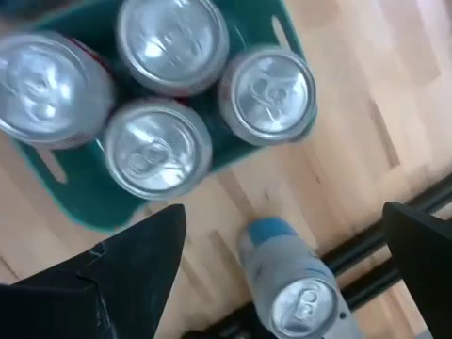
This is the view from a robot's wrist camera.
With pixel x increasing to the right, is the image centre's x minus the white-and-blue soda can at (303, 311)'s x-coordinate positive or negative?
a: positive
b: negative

b

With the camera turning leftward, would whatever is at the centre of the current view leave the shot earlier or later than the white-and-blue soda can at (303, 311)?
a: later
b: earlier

a

